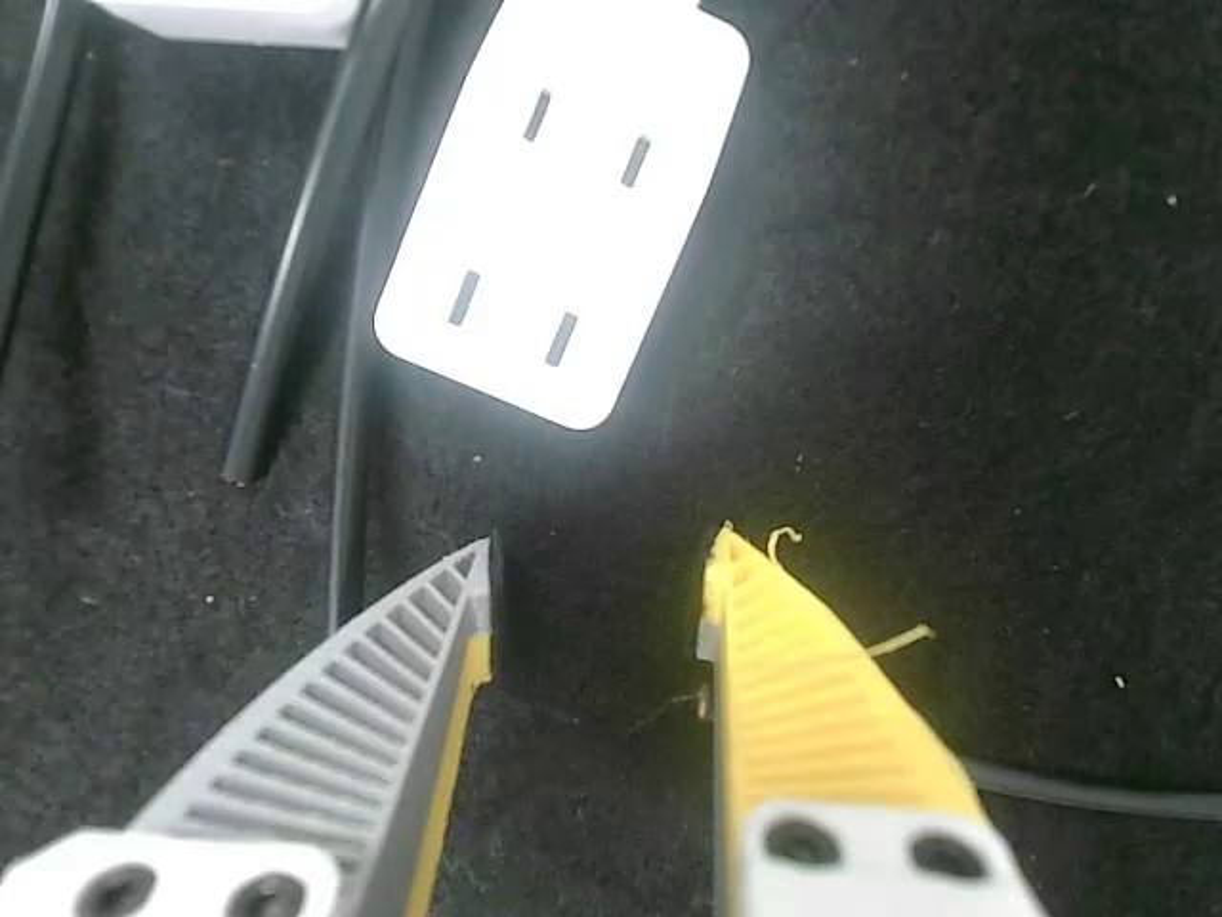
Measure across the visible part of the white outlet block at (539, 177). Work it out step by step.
True size ~ 2.9 cm
Edges: (443, 139), (686, 236)
Apparent size = sqrt((686 - 443)**2 + (236 - 139)**2) = 262 px
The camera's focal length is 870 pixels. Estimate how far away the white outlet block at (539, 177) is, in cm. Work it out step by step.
Distance = focal length * true size / apparent size = 870 * 2.9 / 262 = 9.6 cm
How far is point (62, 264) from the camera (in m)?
0.118
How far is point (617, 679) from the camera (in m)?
0.131
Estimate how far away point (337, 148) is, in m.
0.105
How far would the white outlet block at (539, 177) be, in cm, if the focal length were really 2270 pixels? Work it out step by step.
Distance = focal length * true size / apparent size = 2270 * 2.9 / 262 = 25.1 cm
